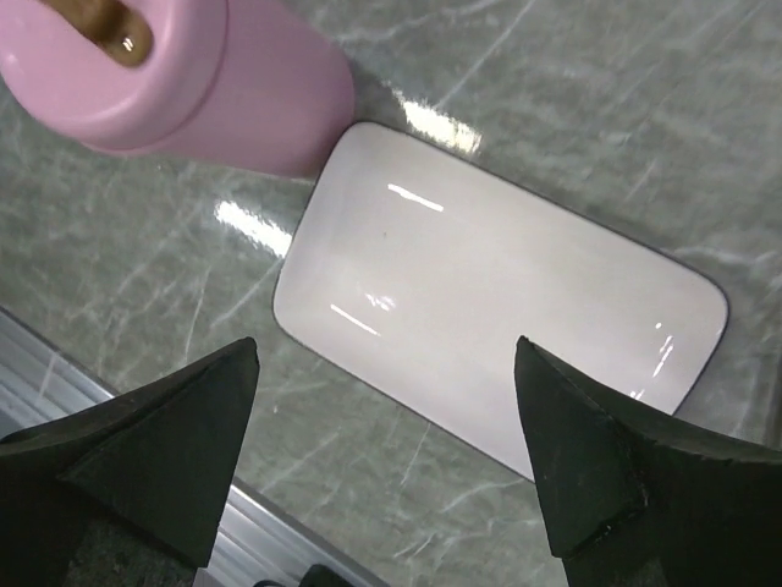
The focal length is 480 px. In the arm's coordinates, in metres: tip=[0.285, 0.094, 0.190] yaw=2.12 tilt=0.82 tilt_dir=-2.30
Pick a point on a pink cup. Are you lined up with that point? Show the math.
Pink cup: at (240, 86)
Going straight down, the gripper lands at: (471, 296)
Error right in the picture ≈ -0.088 m
Error up in the picture ≈ 0.104 m
Picture right, in the arm's axes = (cos(yaw), sin(yaw)) = (cos(2.12), sin(2.12)) = (-0.522, 0.853)
Picture up, in the arm's axes = (-sin(yaw), cos(yaw)) = (-0.853, -0.522)
Move = error right × picture right + error up × picture up = -0.088 × (-0.522, 0.853) + 0.104 × (-0.853, -0.522) = (-0.043, -0.129) m
Target = tip + move = (0.285, 0.094) + (-0.043, -0.129) = (0.242, -0.035) m
Distance to move = √((-0.043)² + (-0.129)²) = 0.136 m
Lined up (within 0.02 m)? 0.136 ≥ 0.02, so no
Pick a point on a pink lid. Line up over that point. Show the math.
Pink lid: at (106, 104)
Going straight down, the gripper lands at: (471, 296)
Error right in the picture ≈ -0.122 m
Error up in the picture ≈ 0.089 m
Picture right, in the arm's axes = (cos(yaw), sin(yaw)) = (cos(2.12), sin(2.12)) = (-0.522, 0.853)
Picture up, in the arm's axes = (-sin(yaw), cos(yaw)) = (-0.853, -0.522)
Move = error right × picture right + error up × picture up = -0.122 × (-0.522, 0.853) + 0.089 × (-0.853, -0.522) = (-0.012, -0.151) m
Target = tip + move = (0.285, 0.094) + (-0.012, -0.151) = (0.273, -0.057) m
Distance to move = √((-0.012)² + (-0.151)²) = 0.151 m
Lined up before the move (within 0.02 m)? 0.151 ≥ 0.02, so no
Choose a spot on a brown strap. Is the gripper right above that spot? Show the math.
Brown strap: at (113, 25)
Going straight down, the gripper lands at: (471, 296)
Error right in the picture ≈ -0.110 m
Error up in the picture ≈ 0.115 m
Picture right, in the arm's axes = (cos(yaw), sin(yaw)) = (cos(2.12), sin(2.12)) = (-0.522, 0.853)
Picture up, in the arm's axes = (-sin(yaw), cos(yaw)) = (-0.853, -0.522)
Move = error right × picture right + error up × picture up = -0.110 × (-0.522, 0.853) + 0.115 × (-0.853, -0.522) = (-0.041, -0.154) m
Target = tip + move = (0.285, 0.094) + (-0.041, -0.154) = (0.244, -0.060) m
Distance to move = √((-0.041)² + (-0.154)²) = 0.159 m
Lined up (within 0.02 m)? 0.159 ≥ 0.02, so no
